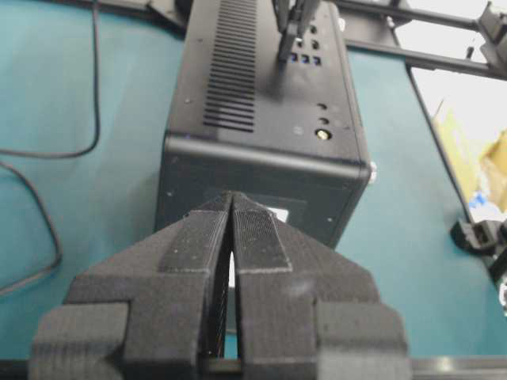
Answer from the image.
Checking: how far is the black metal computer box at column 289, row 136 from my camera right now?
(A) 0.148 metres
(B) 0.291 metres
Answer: B
